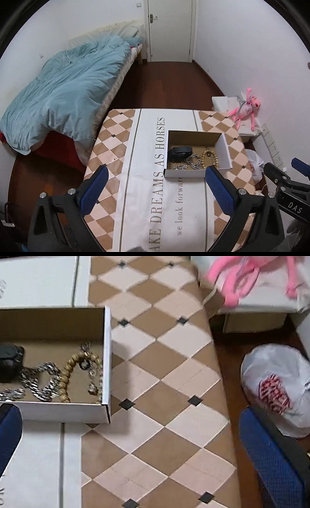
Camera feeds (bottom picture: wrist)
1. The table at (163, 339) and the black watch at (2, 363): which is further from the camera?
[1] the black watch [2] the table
2
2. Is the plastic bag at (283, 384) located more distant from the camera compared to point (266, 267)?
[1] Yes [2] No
2
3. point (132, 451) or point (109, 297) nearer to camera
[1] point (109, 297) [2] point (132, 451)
2
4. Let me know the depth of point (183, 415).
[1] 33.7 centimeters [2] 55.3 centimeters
1
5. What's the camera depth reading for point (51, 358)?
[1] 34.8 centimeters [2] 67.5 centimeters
1
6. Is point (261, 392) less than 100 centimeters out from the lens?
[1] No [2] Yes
2
